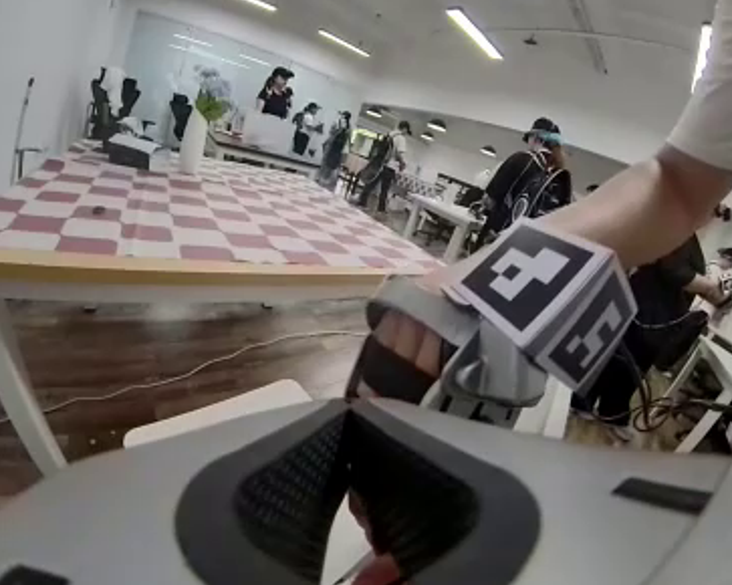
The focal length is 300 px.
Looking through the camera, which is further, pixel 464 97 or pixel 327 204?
pixel 464 97

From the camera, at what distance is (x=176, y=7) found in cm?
291.8

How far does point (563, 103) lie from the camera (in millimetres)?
3462

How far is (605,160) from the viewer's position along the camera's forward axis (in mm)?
3482

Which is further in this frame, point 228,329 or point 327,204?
point 228,329

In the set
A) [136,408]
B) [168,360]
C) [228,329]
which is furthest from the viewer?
[228,329]

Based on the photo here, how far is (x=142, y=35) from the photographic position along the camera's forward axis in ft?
9.54

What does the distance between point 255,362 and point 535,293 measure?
1.25 metres

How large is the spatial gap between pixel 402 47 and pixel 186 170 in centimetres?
578.8

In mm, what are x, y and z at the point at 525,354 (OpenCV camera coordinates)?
(71, 28, 130)

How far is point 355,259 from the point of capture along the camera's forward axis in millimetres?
623

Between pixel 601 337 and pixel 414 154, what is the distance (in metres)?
5.77

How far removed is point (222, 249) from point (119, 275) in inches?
6.72

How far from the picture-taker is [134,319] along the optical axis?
1128mm

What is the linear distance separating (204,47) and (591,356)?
5.82 meters

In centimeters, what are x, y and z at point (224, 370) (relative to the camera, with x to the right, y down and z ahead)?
(-54.9, 32.0, 112.3)

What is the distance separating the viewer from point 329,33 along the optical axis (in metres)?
4.13

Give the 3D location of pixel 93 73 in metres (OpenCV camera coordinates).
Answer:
(-3.354, -2.634, 2.282)

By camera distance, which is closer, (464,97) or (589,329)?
(589,329)

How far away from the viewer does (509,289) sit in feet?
0.48

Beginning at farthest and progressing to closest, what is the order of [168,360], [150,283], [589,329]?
[168,360] > [150,283] > [589,329]

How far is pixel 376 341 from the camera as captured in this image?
215 millimetres

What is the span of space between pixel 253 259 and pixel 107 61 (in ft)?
17.88
